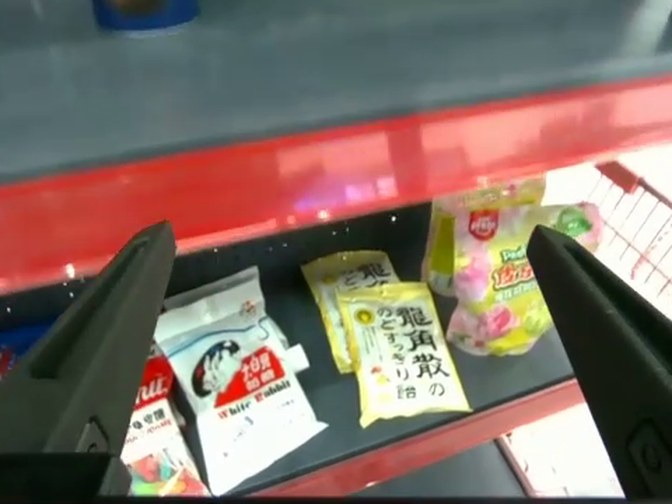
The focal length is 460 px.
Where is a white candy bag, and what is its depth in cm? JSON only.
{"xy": [219, 338], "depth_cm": 56.2}
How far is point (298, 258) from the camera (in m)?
0.692
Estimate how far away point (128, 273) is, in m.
0.105
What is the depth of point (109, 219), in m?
0.186
